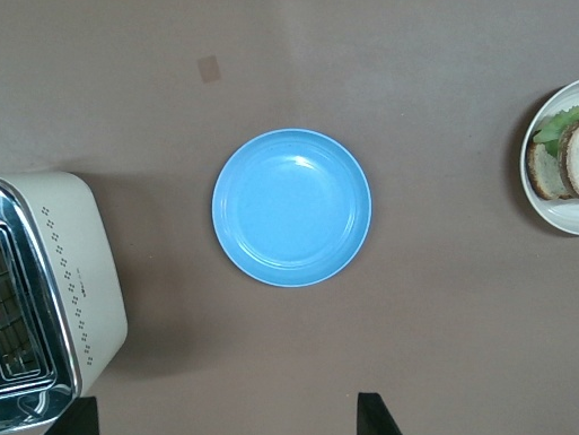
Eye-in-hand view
1. If the toaster were slid sideways to the farther side edge of the photo, which edge would it reach, right or left?
Right.
2. If the wrist turned the camera away from the toaster, would it be turning left or right?
Right.
